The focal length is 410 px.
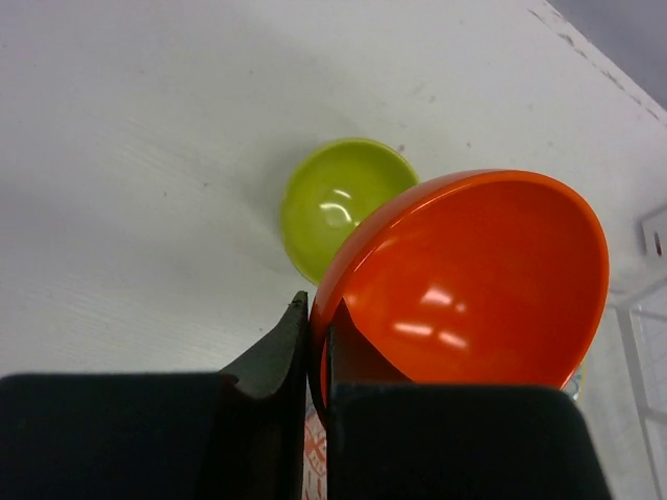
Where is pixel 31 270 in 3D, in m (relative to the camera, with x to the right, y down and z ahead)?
(-0.210, 0.012, 0.274)

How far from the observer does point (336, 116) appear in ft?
1.094

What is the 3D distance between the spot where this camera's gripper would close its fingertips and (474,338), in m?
0.072

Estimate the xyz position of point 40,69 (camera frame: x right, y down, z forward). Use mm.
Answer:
(-198, -122, 265)

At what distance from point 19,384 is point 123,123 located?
29.8cm

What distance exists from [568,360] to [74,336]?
0.307 meters

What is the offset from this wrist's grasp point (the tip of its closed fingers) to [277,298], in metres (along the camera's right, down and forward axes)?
(-0.043, 0.012, 0.183)

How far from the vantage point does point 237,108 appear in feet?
1.009

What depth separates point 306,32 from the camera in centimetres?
31.9

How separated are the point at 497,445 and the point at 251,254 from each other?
0.302 metres

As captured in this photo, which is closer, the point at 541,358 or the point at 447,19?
the point at 541,358

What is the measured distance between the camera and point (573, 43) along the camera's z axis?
40.8 cm

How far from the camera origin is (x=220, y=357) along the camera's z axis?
8.8 centimetres

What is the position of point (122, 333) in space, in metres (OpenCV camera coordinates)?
(-0.160, 0.059, 0.296)

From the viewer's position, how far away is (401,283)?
0.177 metres

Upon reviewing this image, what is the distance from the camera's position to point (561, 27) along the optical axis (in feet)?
1.315

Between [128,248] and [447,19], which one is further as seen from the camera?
[447,19]

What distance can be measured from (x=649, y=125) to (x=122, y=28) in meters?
0.529

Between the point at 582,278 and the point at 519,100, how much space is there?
301mm

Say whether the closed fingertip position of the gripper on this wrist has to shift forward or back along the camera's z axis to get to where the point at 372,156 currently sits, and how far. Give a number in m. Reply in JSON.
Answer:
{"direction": "forward", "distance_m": 0.148}

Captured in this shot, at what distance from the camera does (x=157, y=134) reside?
29.2 centimetres

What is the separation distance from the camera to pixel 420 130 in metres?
0.360

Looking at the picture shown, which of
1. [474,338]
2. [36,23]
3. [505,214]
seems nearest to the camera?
[505,214]

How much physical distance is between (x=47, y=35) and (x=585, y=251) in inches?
13.28

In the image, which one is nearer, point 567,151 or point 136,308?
point 136,308

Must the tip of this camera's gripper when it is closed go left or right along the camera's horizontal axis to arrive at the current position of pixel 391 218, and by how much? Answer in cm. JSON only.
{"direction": "right", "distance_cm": 2.3}

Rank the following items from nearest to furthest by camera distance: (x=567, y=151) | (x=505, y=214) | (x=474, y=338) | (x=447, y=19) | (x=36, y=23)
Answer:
(x=505, y=214), (x=474, y=338), (x=36, y=23), (x=447, y=19), (x=567, y=151)
